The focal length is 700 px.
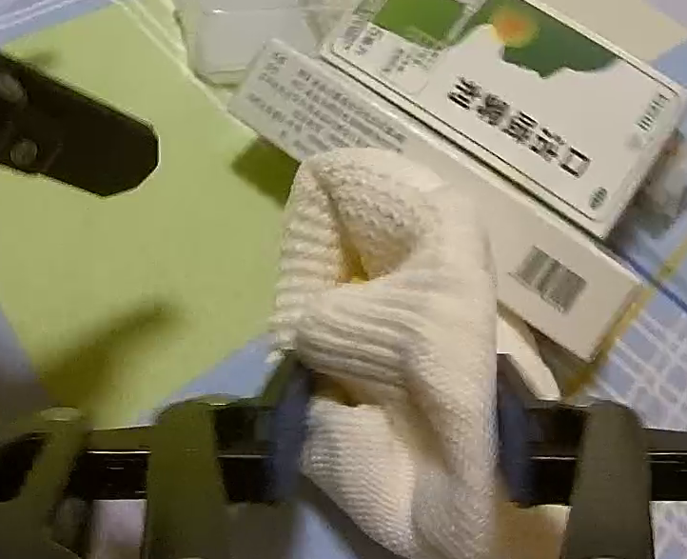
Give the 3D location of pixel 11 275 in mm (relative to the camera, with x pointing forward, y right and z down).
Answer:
(180, -90, 1)

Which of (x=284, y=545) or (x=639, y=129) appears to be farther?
(x=639, y=129)

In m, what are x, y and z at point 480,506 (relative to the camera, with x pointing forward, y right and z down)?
(0.115, 0.022, 0.038)

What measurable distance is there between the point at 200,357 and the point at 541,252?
0.303 feet

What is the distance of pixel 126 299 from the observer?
0.606 ft

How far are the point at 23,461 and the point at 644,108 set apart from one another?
0.638 feet

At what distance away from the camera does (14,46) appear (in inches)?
9.05

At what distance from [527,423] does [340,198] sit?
6.5cm

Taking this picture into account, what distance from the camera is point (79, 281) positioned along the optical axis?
18.4 centimetres

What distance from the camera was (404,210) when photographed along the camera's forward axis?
137mm

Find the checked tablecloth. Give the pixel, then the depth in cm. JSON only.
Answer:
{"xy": [132, 263], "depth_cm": 19.2}

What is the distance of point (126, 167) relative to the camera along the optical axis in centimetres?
14.0

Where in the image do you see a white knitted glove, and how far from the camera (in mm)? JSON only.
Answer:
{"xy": [398, 305], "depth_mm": 123}

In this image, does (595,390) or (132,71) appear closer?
(595,390)

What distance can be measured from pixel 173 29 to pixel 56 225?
3.96 inches

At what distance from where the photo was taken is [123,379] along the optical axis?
0.172 m

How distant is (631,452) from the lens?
3.23 inches

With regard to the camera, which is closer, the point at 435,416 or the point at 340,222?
the point at 435,416

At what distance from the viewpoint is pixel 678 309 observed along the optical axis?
0.224 meters
